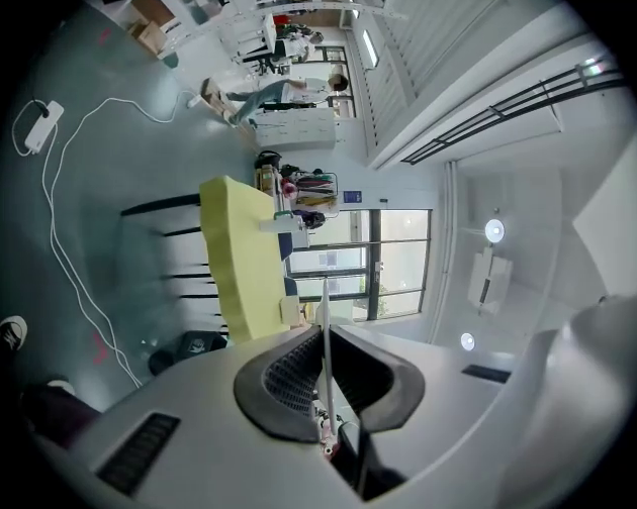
For this photo, is the point at (433, 201) or the point at (424, 137) closer to the camera? Reply in plain English. In this photo, of the point at (433, 201) and the point at (424, 137), the one closer to the camera is the point at (424, 137).
please estimate depth for the point at (393, 305)
Reply in plain English. The distance between the lens and the point at (393, 305) is 15.3ft.
Quick one: the point at (313, 140) or the point at (420, 277), which is farther out from the camera? Reply in plain English. Of the two, the point at (420, 277) and the point at (313, 140), the farther is the point at (420, 277).
how far between the point at (393, 305) and the point at (385, 130)
Reply in plain English. As the crow flies, the point at (393, 305) to the point at (385, 130) is 16.4ft.
I want to know how far the point at (315, 178) is from the camera. Reply in plain English. The range from the camera to the point at (315, 178) is 10.2ft.
Tell me the distance between the point at (433, 201) and the point at (313, 140). Reply in plain English. The Euclidean distance from the point at (433, 201) to the point at (313, 140) measures 11.9ft.
Depth of the point at (385, 130) from the viewer? Reply in plain English. In camera coordinates, the point at (385, 130) has a depth of 8.6ft.
